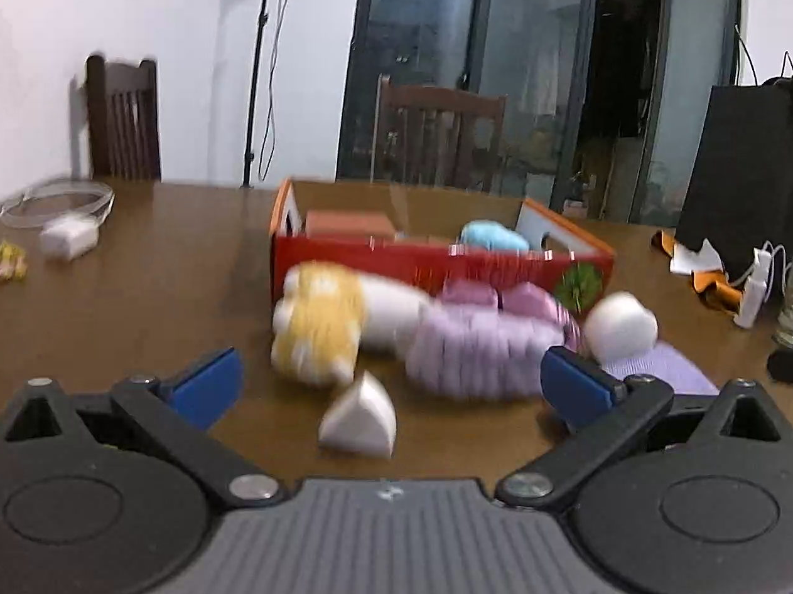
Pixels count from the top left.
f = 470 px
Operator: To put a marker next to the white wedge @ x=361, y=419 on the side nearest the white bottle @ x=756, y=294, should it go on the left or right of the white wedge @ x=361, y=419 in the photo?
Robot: right
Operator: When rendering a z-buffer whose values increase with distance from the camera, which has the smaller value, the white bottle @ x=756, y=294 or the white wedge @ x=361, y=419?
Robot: the white wedge
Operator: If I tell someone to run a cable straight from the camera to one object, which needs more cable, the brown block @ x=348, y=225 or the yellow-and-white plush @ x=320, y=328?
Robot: the brown block
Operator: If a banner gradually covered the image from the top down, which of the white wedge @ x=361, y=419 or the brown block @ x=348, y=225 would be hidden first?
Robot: the brown block
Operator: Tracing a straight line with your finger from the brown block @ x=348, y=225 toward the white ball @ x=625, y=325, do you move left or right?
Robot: right
